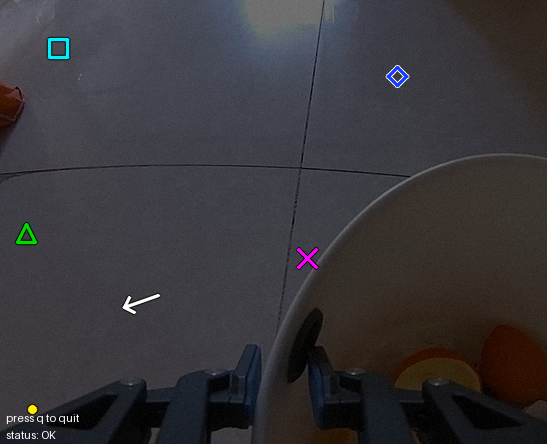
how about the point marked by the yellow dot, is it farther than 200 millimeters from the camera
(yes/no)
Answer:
Yes.
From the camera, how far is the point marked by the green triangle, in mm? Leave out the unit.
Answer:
535
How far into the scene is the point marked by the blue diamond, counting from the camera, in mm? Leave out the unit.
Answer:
553
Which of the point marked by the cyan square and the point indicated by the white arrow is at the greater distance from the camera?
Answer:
point marked by the cyan square
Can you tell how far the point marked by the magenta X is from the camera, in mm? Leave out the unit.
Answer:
439
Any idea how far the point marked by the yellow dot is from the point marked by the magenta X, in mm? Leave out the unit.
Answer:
418
